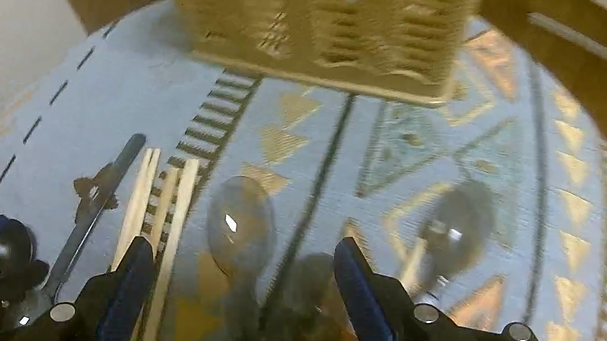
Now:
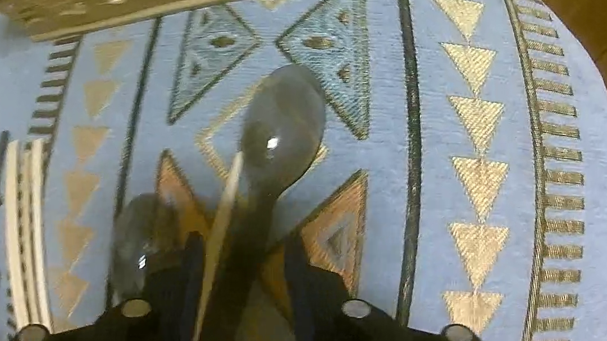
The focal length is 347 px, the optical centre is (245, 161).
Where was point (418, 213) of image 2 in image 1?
[531, 313]
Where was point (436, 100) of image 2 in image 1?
[552, 231]
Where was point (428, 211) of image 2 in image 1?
[537, 312]
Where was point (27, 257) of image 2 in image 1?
hidden
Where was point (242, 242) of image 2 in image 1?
hidden
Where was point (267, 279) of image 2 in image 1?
out of view
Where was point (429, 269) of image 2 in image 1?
out of view
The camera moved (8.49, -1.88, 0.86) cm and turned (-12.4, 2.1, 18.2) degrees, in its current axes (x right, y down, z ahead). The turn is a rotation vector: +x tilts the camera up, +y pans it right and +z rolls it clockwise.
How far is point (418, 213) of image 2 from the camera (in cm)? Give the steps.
In image 1: (531, 313)
Lens distortion: too large to triangulate
Depth by eye ≈ 12.2 cm
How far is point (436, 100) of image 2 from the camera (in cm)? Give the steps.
In image 1: (552, 231)
Lens distortion: too large to triangulate
Depth by eye ≈ 12.9 cm
